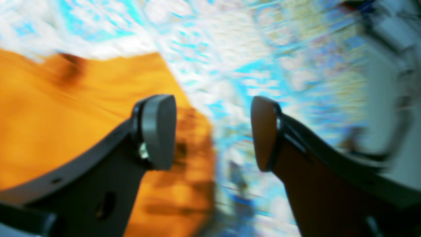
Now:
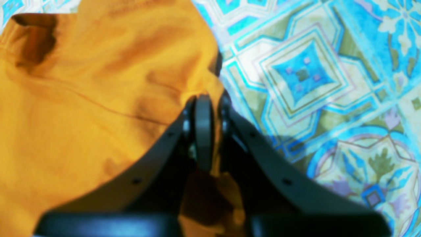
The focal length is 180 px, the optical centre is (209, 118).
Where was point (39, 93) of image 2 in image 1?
[68, 106]
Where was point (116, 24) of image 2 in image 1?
[126, 75]
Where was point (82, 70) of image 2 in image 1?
[101, 97]
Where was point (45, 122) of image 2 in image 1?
[69, 124]
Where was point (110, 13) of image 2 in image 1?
[123, 69]
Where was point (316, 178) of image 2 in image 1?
[222, 164]
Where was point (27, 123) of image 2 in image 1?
[55, 124]
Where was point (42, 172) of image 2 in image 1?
[61, 156]
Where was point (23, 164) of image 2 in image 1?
[46, 151]
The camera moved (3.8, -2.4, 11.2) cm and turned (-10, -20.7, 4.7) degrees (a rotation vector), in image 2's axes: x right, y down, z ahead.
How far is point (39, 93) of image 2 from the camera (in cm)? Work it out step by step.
Same point in image 1: (68, 106)
Lens distortion: small
Without the rotation = (68, 106) rotated by (10, 20.7, -4.7) degrees = (150, 86)
Parallax in x = 150 - 39 = 111 px
Pixels from centre = 150 - 209 = -59 px
Depth = (focal length * move right - pixels from centre * move ahead) / parallax = (180 * 3.8 - (-59) * 11.2) / 111 = (684 - (-660.8)) / 111 = 1344.8 / 111 = 12.1 cm
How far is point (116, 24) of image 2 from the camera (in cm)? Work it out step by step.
Same point in image 1: (126, 75)
Lens distortion: small
Without the rotation = (126, 75) rotated by (10, 20.7, -4.7) degrees = (190, 50)
Parallax in x = 190 - 116 = 74 px
Pixels from centre = 190 - 209 = -19 px
Depth = (focal length * move right - pixels from centre * move ahead) / parallax = (180 * 3.8 - (-19) * 11.2) / 74 = (684 - (-212.8)) / 74 = 896.8 / 74 = 12.1 cm
